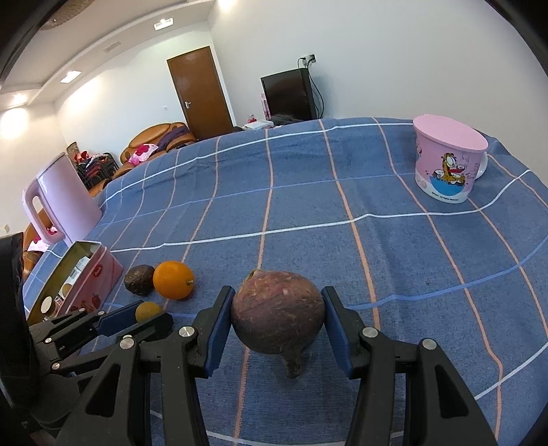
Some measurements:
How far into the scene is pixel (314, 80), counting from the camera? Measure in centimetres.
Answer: Approximately 125 cm.
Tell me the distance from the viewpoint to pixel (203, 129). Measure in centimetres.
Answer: Approximately 367 cm.
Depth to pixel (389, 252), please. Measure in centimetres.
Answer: Approximately 16 cm.
